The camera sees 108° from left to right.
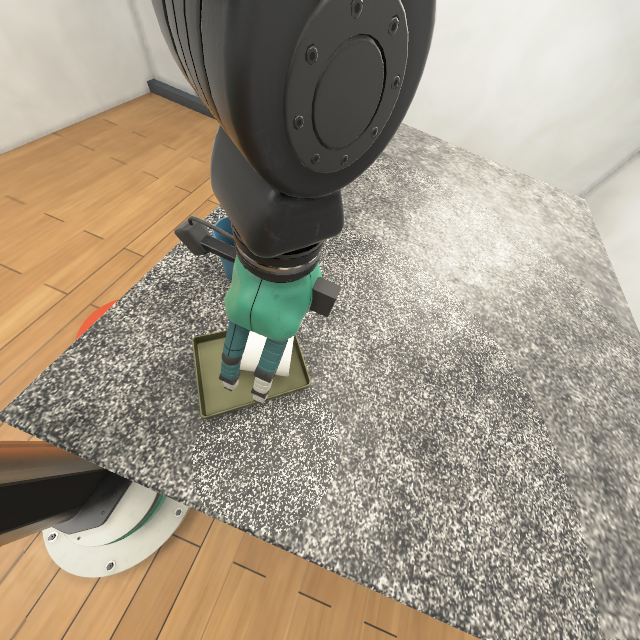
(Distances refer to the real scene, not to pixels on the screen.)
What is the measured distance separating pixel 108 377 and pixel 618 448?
0.998 m

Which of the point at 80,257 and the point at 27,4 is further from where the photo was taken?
the point at 27,4

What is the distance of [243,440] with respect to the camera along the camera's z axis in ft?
1.214

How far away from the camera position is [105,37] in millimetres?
1753

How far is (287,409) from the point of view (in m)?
0.404

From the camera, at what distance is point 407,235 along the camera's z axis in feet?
2.263

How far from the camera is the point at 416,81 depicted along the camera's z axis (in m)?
0.080

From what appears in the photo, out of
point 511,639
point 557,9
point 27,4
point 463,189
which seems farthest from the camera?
point 27,4

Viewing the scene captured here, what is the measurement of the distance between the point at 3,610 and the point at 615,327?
2019 mm

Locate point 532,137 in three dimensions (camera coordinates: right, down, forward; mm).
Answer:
(1483, -1274, 1616)

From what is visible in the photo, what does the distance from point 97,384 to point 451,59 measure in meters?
2.391

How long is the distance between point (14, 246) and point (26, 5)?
1.486 meters

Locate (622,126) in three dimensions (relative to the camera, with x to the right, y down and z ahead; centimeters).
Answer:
(188.3, -120.5, 144.2)

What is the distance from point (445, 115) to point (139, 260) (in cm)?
229.4

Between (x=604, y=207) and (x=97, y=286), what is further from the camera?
(x=604, y=207)

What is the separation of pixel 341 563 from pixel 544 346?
25.91 inches

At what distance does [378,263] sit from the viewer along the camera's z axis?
0.612 meters

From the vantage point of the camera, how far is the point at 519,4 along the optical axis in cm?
124.3

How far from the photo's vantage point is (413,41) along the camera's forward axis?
69 mm

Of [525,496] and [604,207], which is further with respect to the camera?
[604,207]

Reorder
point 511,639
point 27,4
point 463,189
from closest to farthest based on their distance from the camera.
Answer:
point 511,639 < point 463,189 < point 27,4

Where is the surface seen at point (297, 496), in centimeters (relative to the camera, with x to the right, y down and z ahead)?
(-3.4, 26.6, 35.0)

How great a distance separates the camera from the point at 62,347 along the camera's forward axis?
41.90 inches
